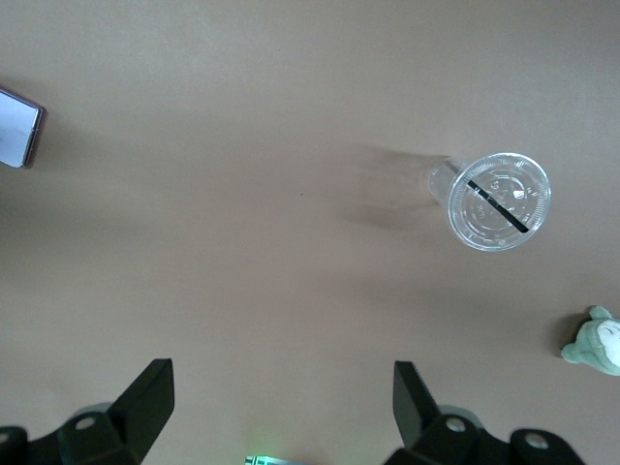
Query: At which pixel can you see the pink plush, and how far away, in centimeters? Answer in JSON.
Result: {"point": null, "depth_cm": null}
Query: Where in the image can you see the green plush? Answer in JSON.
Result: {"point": [596, 344]}
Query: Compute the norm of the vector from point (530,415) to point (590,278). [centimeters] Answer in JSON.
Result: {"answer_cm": 24.9}
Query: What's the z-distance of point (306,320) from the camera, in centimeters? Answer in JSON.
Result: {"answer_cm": 56.2}
